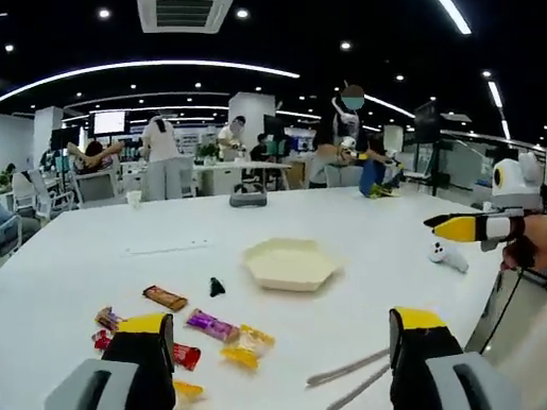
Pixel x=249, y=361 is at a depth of 0.221 meters.
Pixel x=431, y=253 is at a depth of 0.498 meters.
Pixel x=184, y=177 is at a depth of 2.630 meters.
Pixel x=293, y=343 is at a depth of 0.272 meters.
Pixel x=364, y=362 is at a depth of 0.226 meters.
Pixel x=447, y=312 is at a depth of 0.289 meters.
